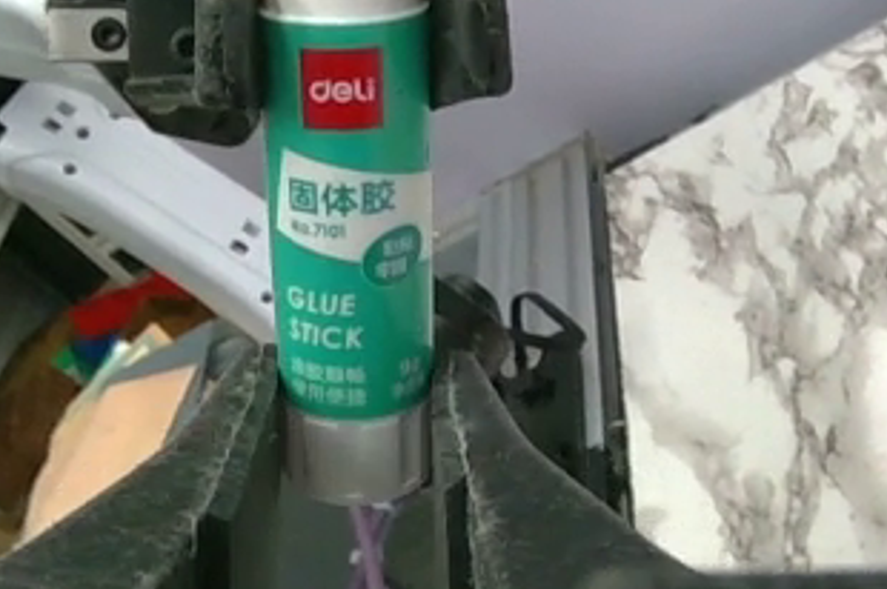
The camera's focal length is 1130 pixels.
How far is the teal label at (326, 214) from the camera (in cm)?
12.7
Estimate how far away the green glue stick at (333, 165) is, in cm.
11.9
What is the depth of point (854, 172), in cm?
60.2
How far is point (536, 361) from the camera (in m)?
0.66
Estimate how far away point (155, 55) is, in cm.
17.9
